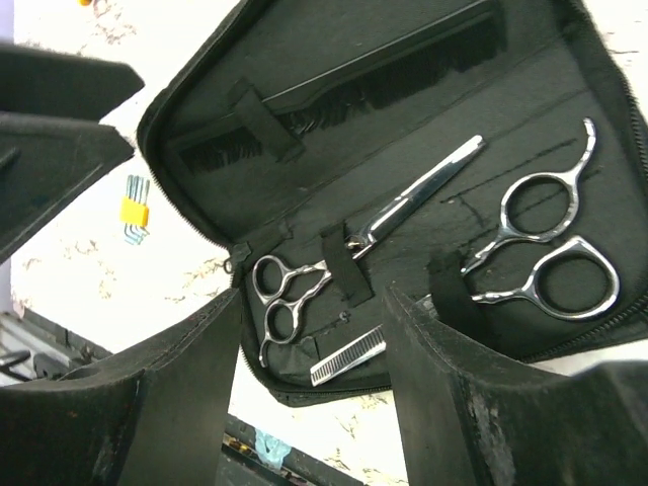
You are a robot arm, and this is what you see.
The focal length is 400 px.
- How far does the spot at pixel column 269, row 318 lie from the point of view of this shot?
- 23.0 cm
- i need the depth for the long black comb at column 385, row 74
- 16.6 cm
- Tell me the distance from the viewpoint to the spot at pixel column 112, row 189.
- 37.3 cm
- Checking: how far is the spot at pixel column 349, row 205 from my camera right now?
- 20.0 cm
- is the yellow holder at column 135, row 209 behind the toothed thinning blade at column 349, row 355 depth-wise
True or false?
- True
